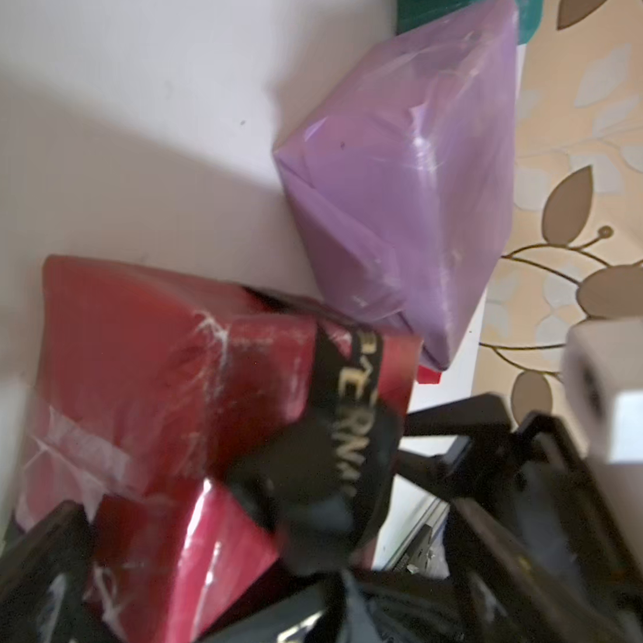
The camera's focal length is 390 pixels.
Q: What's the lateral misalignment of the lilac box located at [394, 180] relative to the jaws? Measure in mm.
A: 52 mm to the right.
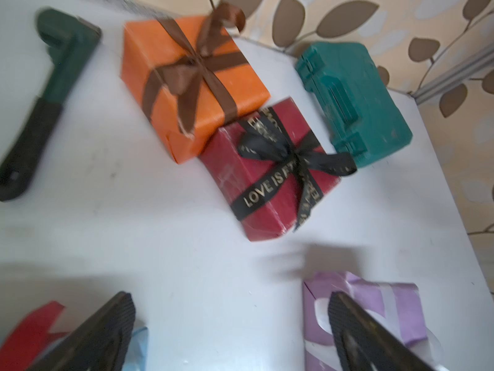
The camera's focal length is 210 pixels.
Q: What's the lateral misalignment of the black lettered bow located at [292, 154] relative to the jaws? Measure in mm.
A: 72 mm to the right.
